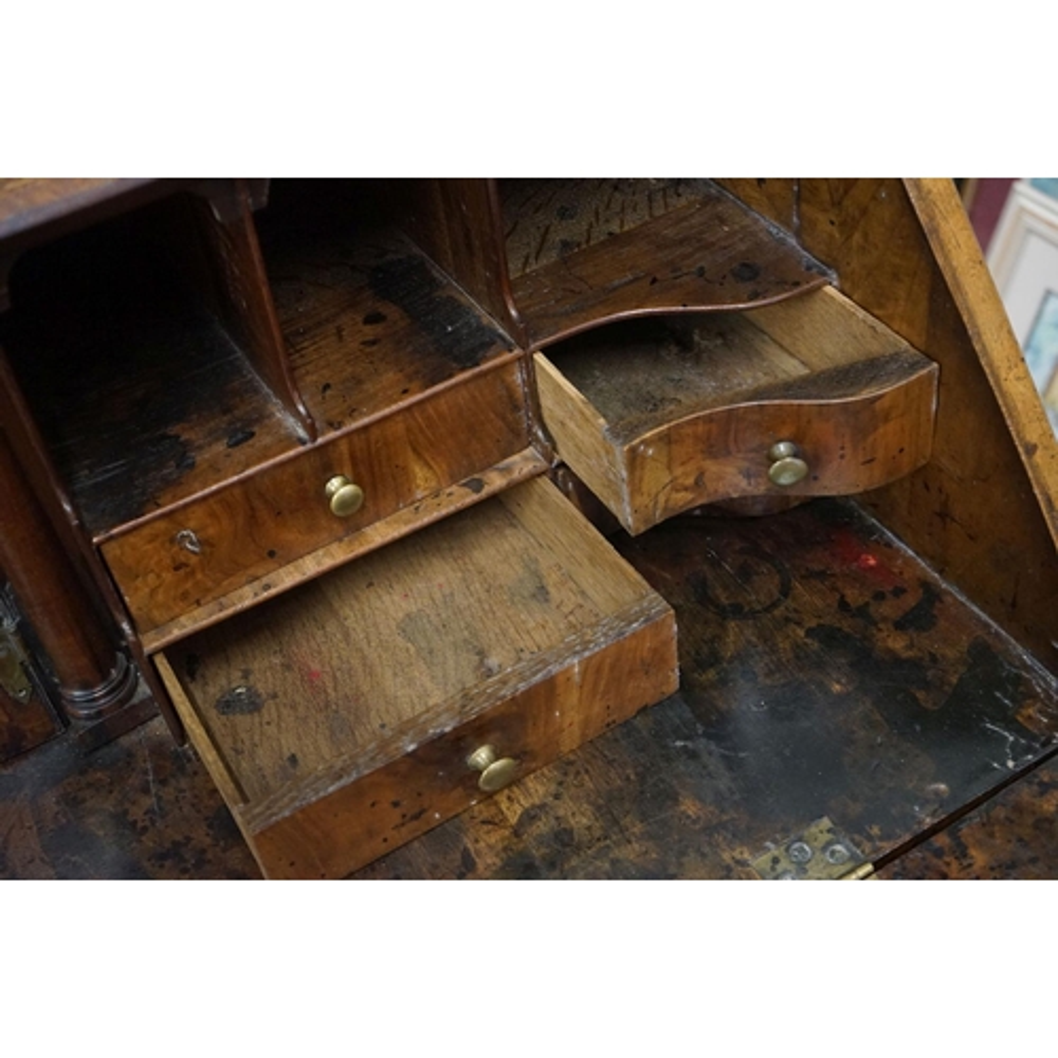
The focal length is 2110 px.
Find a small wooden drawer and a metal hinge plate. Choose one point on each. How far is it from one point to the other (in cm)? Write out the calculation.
Small wooden drawer: pixel (420, 678), depth ≈ 88.7 cm
Metal hinge plate: pixel (813, 858), depth ≈ 82.7 cm
Offset in the image plane ≈ 17.1 cm
Depth offset = 88.7 − 82.7 = 6.0 cm
Straight-line distance = √(offset in the image plane² + depth offset²) = √(17.1² + 6.0²) = 18.1 cm
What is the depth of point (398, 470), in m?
0.854
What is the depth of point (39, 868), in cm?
84.1
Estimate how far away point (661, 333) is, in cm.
95.8
